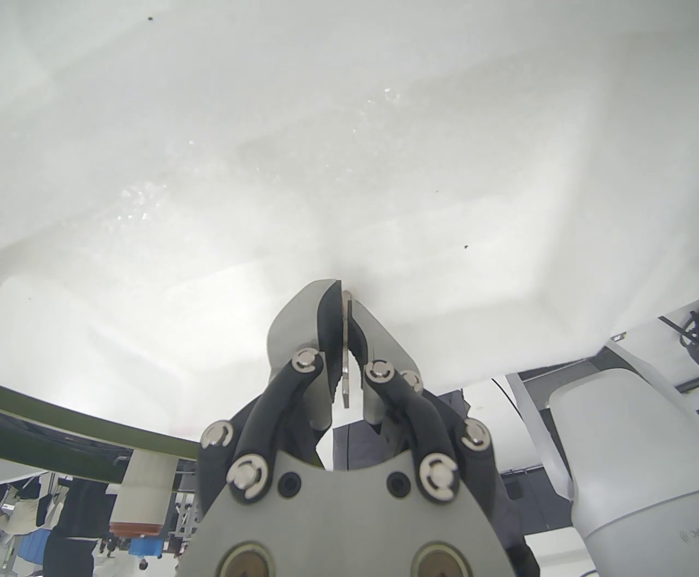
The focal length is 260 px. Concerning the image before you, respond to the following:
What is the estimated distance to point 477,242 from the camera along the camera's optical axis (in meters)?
0.117

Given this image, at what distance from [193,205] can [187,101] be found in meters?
0.035

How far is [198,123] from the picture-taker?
0.081 metres

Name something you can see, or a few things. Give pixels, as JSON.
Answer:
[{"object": "key", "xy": [345, 356]}]

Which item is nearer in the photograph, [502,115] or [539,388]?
[502,115]

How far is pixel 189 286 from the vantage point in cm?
12.6

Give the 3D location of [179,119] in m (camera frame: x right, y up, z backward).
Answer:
(-0.054, 0.059, -0.080)

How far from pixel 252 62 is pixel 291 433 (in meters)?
0.109

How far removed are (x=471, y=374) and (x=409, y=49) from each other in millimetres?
139

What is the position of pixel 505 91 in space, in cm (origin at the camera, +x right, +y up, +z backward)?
(5.1, 6.7, -7.8)

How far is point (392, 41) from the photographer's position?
0.070 m

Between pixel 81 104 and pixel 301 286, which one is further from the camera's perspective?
pixel 301 286

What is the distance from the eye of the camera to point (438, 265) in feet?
0.410

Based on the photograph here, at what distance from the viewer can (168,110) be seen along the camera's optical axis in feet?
0.257

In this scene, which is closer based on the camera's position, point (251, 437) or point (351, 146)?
point (251, 437)

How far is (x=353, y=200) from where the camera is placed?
10.1 cm

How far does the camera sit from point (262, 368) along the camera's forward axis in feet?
0.562

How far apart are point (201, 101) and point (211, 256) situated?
5.9 centimetres
